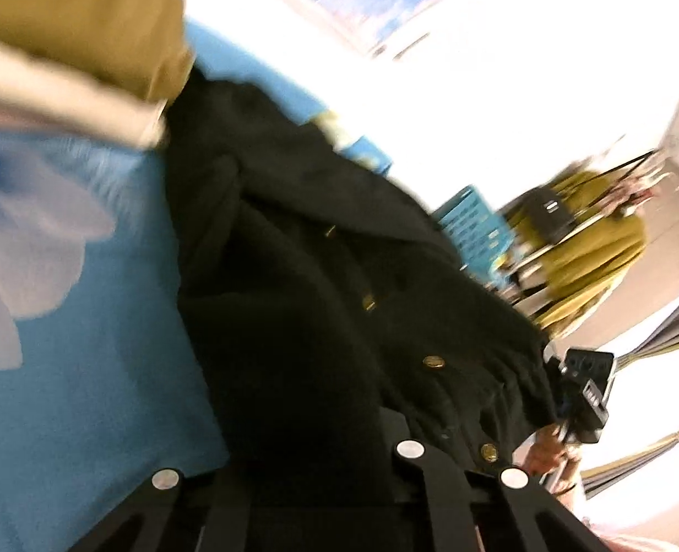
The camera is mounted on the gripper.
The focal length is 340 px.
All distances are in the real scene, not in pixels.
[INFO] Distance (the spot at <532, 137>, the spot at <523, 69>): 296 mm
[INFO] the blue bedsheet located at <61, 417> depth value: 94 mm
[INFO] can see the blue basket: Yes
[INFO] deeper of the spot at <430, 124> and the spot at <396, 76>: The spot at <430, 124>
